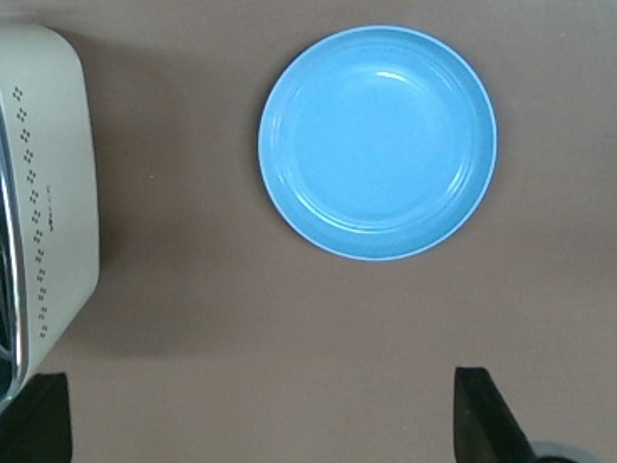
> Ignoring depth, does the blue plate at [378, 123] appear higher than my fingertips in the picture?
Yes
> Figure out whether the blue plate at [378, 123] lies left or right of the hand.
Right
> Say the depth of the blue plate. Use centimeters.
55.3 cm
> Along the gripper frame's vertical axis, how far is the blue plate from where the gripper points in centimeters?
Up 4.2 cm
